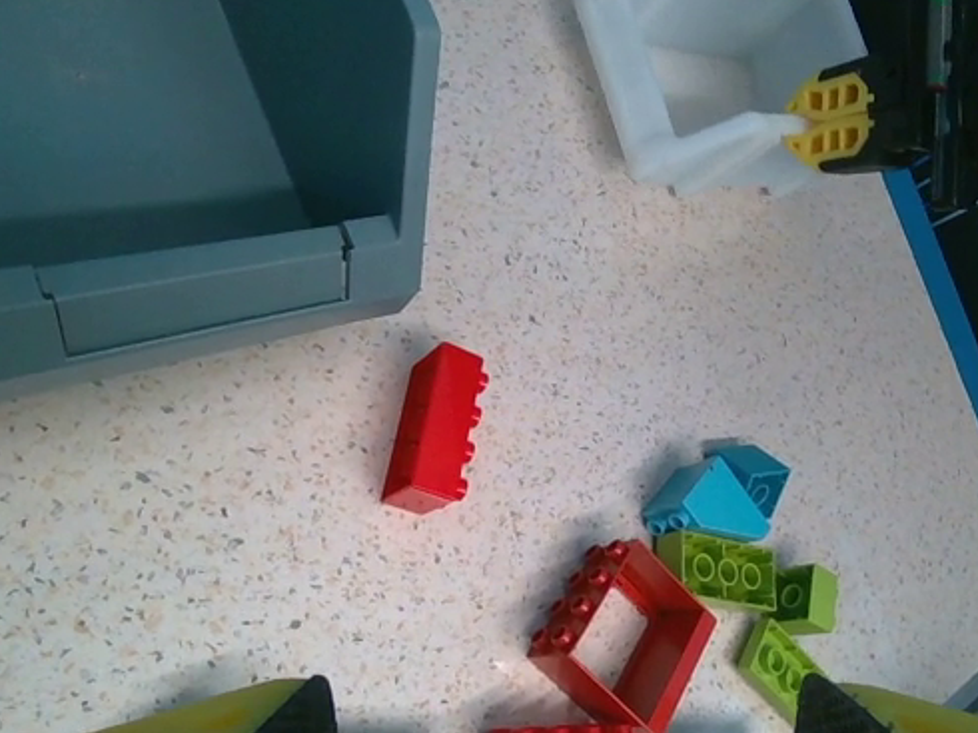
Placing a thin print of this photo face up on a lightbox and looking down, which side would the grey bin located at [172, 148] appear on: right or left?
left
If a right-to-left scan line sweeps across the photo, does it pass the gripper before or after the red lego located at [661, 666]?
after
